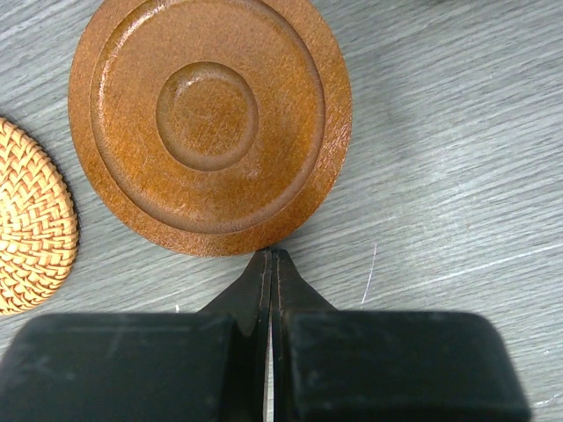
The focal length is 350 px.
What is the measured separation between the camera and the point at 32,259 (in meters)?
0.158

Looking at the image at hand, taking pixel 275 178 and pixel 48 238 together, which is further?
pixel 48 238

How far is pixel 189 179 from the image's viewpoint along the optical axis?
0.451 ft

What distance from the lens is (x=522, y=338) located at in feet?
0.482

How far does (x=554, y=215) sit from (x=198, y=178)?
5.56 inches

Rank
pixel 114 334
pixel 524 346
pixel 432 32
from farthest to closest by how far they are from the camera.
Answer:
1. pixel 524 346
2. pixel 432 32
3. pixel 114 334

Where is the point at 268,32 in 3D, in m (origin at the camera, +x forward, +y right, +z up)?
(0.121, -0.003, 0.064)

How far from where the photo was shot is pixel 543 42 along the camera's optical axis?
122 mm

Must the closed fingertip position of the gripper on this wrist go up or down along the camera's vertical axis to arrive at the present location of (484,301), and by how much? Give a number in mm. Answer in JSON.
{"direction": "down", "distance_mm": 19}

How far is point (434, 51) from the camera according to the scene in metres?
0.126

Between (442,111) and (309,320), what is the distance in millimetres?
123

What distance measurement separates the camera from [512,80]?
12.6 cm

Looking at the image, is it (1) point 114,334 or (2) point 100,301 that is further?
(2) point 100,301

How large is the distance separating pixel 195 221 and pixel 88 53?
75 millimetres

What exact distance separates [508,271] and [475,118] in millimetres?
64

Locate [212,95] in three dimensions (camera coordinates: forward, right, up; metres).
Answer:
(0.130, -0.024, 0.045)

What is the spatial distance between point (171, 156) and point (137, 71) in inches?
1.33

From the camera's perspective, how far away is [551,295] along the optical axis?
0.465 feet

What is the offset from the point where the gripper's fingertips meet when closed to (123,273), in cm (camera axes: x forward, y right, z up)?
(1.2, -7.0, -1.0)

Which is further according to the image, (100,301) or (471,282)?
(100,301)

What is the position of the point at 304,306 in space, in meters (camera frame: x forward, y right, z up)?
(0.085, 0.007, -0.022)

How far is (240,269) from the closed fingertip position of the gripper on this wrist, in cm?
1.6

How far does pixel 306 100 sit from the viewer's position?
0.125m

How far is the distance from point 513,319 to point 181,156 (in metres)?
0.154

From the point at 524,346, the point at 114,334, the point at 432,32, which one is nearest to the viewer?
the point at 114,334

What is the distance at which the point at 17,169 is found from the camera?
0.489 feet

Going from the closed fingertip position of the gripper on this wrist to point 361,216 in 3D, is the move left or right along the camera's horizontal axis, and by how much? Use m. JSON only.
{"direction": "right", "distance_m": 0.037}
